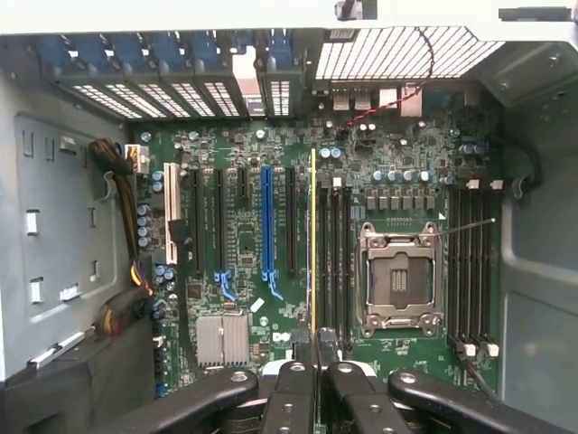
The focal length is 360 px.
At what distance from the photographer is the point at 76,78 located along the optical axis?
0.671 ft

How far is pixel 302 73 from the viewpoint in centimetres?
20.7

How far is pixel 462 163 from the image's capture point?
1.035 ft

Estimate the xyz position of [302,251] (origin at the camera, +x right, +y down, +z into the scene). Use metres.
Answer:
(0.013, 0.027, 0.318)

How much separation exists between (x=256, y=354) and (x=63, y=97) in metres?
0.25

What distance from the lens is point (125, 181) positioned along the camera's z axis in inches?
11.43

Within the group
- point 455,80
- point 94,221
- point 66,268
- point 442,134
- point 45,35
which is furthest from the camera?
point 442,134

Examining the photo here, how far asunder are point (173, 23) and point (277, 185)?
17.1cm

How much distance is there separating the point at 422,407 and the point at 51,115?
0.24 metres

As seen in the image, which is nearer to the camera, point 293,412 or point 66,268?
point 293,412

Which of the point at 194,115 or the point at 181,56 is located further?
the point at 194,115

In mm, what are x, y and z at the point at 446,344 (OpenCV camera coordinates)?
(145, 112, 323)

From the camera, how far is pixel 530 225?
288 mm

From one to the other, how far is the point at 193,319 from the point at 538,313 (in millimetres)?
286

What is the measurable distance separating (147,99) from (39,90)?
0.07m

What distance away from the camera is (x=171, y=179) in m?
0.30

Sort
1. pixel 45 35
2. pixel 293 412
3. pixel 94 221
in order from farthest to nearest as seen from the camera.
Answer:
1. pixel 94 221
2. pixel 45 35
3. pixel 293 412

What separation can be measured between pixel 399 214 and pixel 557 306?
133 mm

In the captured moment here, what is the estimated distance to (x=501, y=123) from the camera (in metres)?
0.31

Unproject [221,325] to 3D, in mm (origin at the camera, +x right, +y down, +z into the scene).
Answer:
(-59, 92, 314)

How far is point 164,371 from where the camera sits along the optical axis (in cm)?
32.3

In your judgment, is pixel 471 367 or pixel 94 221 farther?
pixel 471 367

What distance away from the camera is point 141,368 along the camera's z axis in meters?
0.27
